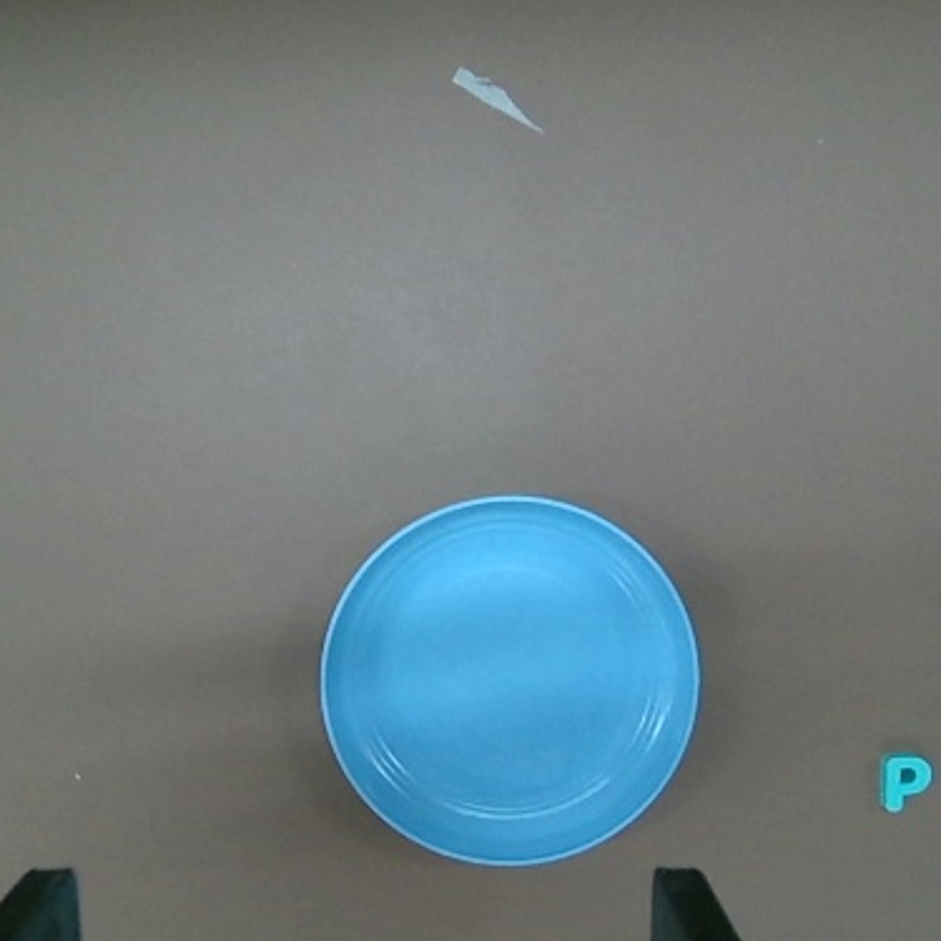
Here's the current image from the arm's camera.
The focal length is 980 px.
Prompt: Relative to my gripper, is the blue plate at (508,661) on the left or the right?
Response: From what I can see, right.

Prompt: how much further forward from the gripper tips to the blue plate at (508,661)
Measure in inches. No need to be exact.
Response: Around 14in forward.

